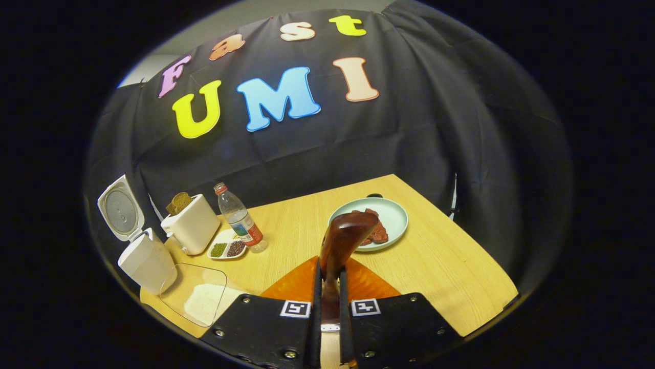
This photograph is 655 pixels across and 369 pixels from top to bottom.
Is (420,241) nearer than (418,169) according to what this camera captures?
Yes

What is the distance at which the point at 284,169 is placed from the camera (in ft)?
2.40

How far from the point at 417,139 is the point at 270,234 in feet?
2.57

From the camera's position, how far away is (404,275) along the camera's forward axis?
23.6cm

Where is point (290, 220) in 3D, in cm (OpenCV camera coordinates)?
(-12.4, 12.1, 51.6)

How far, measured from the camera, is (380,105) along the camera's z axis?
2.130ft

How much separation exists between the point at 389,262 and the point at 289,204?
453mm

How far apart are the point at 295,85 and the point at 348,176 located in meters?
0.55

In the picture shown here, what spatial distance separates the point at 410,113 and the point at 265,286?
0.92 metres

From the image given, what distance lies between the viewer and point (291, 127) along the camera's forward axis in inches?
26.14

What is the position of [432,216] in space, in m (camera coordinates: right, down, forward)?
(0.269, 0.084, 0.358)

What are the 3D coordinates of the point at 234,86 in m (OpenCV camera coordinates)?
(-0.443, -0.541, 0.536)

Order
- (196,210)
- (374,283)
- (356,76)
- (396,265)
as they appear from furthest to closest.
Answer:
(356,76) > (196,210) > (396,265) > (374,283)

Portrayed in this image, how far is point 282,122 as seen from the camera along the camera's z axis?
2.131ft

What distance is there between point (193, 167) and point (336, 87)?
0.84 m

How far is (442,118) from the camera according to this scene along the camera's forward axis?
0.55 m

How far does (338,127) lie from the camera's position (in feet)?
2.25

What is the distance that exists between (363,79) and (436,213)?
703mm

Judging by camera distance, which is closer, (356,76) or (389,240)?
(389,240)

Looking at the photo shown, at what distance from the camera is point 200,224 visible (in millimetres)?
424

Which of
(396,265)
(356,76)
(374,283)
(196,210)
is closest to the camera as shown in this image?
(374,283)

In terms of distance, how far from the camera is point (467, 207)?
0.56m
